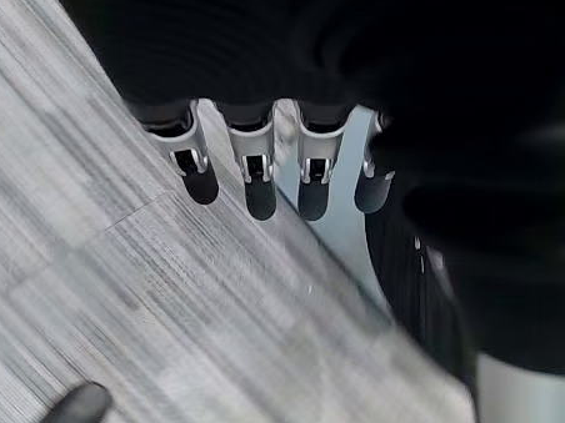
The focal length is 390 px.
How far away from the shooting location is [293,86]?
0.075m

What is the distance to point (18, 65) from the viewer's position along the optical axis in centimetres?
64.9

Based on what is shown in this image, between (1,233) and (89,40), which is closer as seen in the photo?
(89,40)

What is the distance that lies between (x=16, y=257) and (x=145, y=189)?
19.9cm

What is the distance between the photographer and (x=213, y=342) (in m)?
0.572

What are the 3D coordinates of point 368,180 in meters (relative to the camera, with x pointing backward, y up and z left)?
(-0.142, 0.011, -0.031)

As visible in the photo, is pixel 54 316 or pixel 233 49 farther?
pixel 54 316

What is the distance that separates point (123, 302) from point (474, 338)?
56.3 centimetres

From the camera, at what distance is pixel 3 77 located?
63.2cm

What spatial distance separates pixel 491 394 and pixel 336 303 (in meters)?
0.613

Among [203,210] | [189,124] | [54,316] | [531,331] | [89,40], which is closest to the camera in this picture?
[531,331]

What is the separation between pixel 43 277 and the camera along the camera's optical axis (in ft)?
1.761

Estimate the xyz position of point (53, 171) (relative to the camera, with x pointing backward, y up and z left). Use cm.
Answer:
(-59.9, 5.6, 33.5)

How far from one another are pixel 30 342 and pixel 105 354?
0.091 m

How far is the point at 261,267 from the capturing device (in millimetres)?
647

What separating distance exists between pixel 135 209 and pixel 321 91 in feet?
1.939

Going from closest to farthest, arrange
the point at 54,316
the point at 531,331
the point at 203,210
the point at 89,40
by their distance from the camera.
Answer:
1. the point at 531,331
2. the point at 89,40
3. the point at 54,316
4. the point at 203,210

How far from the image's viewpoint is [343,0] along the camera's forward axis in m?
0.056

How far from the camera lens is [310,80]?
7.2 centimetres

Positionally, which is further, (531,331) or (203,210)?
(203,210)

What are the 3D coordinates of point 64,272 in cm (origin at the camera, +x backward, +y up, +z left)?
(-54.7, -8.6, 30.3)

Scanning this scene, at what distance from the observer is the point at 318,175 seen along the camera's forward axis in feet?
0.580

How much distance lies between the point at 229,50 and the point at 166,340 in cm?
54.9
